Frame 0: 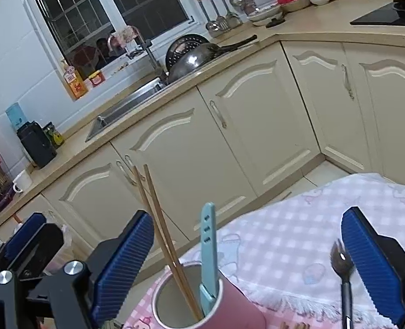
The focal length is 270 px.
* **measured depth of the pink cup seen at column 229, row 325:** 22.4cm
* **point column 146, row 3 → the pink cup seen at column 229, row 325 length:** 173.4cm
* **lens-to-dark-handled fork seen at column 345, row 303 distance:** 23.6cm
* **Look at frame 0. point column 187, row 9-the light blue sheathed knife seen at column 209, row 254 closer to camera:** The light blue sheathed knife seen at column 209, row 254
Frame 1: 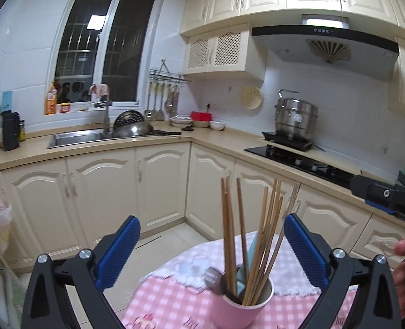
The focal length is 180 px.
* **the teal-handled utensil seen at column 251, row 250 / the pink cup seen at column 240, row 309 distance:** 9.6cm
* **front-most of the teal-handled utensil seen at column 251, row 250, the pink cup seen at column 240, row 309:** The pink cup
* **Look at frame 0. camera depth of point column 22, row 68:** 131.8cm
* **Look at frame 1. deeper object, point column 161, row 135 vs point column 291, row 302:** Point column 161, row 135
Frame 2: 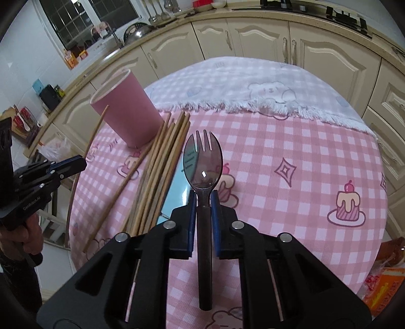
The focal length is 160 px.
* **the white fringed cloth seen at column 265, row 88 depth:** 23.0cm
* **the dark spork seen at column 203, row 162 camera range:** 12.3cm
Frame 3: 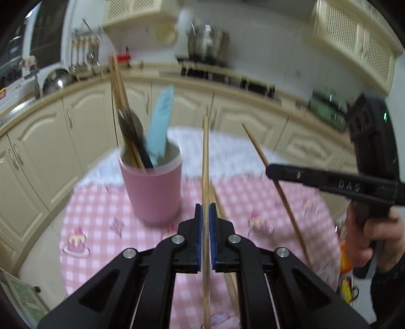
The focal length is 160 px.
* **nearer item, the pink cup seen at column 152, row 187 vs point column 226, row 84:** The pink cup seen at column 152, row 187
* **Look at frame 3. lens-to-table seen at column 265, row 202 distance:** 29.1cm
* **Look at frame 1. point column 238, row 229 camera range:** 107.5cm
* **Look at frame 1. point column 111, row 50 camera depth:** 116.3cm
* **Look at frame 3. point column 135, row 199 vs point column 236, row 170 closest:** Point column 135, row 199
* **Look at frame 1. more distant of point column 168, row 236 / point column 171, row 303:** Point column 168, row 236
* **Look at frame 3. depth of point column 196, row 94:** 78.7cm
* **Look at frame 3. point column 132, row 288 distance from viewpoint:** 4.9cm
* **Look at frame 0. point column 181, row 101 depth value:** 110.1cm
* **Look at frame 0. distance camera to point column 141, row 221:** 11.0cm
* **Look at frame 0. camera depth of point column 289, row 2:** 135.3cm
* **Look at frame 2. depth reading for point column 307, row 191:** 13.3cm
